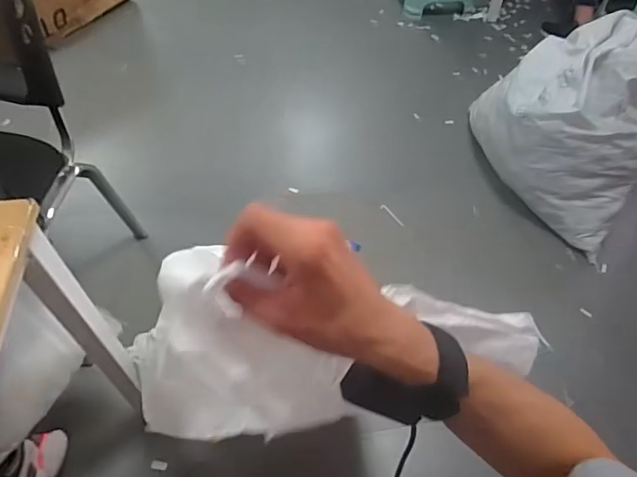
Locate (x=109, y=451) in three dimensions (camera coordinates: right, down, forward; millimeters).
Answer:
(-475, 488, 1154)

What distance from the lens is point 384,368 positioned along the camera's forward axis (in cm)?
32.0

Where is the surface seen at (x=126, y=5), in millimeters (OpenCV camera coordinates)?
(-942, -1154, 2458)

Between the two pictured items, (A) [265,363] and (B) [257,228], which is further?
(A) [265,363]

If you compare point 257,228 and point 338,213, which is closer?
point 257,228

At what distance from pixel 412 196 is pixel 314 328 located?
5.025 feet

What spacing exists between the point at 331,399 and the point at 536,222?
1.397 m

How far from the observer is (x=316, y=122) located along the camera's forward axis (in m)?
2.078

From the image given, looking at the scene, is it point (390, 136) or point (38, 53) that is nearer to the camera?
point (38, 53)

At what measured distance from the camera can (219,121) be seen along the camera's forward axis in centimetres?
206.3

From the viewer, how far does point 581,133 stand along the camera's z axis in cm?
140.0

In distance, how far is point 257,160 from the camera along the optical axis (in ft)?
6.654

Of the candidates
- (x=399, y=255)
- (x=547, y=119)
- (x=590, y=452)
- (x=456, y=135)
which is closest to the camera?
(x=590, y=452)

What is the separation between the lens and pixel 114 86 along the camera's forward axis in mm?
2038

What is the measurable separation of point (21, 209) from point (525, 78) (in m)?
1.469

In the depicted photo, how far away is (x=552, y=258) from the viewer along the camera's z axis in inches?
62.07

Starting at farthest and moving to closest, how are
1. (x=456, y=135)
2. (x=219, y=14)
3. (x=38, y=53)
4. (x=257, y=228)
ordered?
(x=219, y=14)
(x=456, y=135)
(x=38, y=53)
(x=257, y=228)

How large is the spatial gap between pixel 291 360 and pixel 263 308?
0.125 meters

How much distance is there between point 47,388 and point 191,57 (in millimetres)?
1640

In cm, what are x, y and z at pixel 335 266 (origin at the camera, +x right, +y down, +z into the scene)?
(1.1, 1.7, 29.8)

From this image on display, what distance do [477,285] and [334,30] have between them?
1.465 m

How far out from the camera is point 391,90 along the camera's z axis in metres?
2.122

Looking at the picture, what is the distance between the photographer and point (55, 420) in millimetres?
1152
